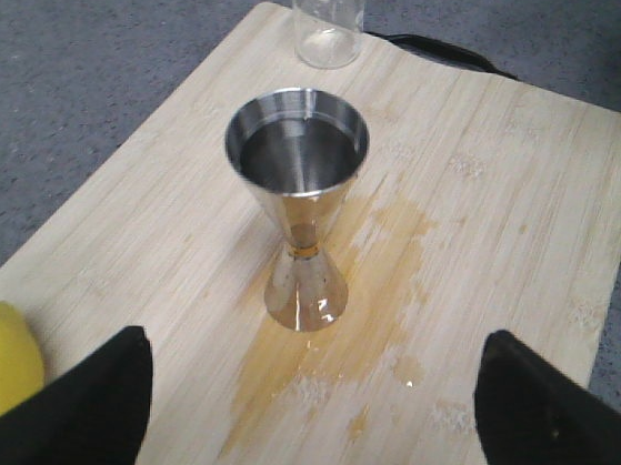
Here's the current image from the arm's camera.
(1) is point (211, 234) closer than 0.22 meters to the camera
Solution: no
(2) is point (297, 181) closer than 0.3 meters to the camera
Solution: yes
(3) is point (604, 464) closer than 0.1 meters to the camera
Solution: yes
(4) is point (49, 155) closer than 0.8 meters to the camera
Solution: yes
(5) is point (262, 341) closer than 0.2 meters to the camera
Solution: no
